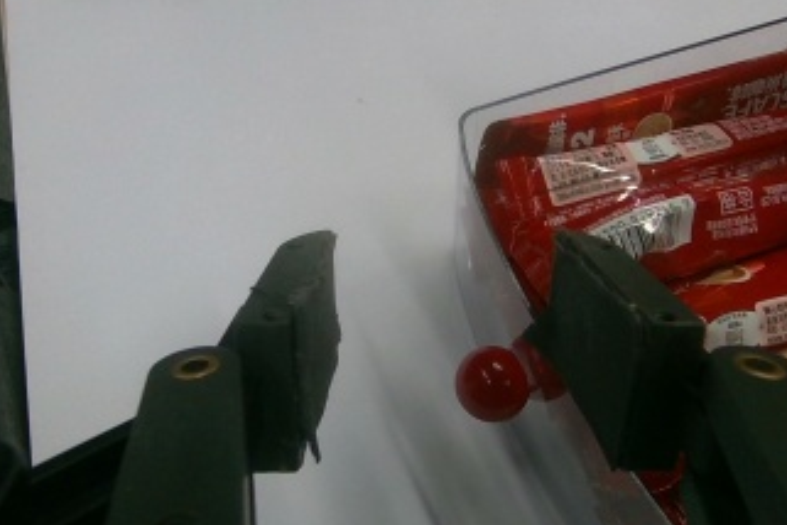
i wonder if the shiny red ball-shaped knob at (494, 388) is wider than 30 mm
No
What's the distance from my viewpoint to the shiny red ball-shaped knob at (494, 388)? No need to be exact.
I'd estimate 0.12 m.
